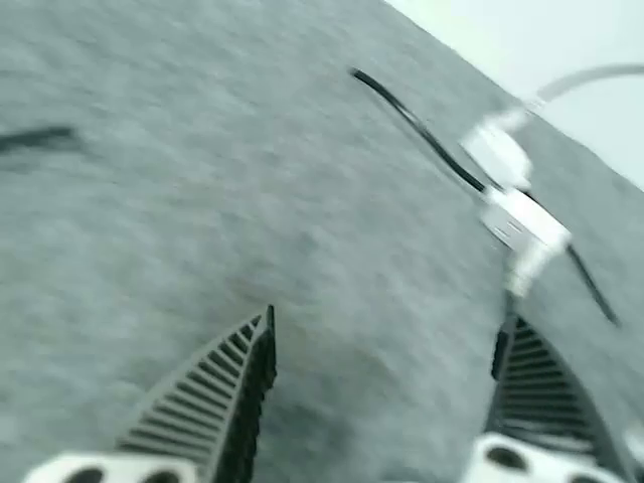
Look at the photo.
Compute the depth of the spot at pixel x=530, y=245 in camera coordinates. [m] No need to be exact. 0.26 metres
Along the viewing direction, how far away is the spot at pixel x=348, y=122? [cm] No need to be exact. 23 centimetres
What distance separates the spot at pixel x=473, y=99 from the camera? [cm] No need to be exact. 29 centimetres
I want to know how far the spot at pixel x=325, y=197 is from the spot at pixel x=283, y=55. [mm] 79 millimetres
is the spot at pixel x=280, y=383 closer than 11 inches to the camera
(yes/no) yes
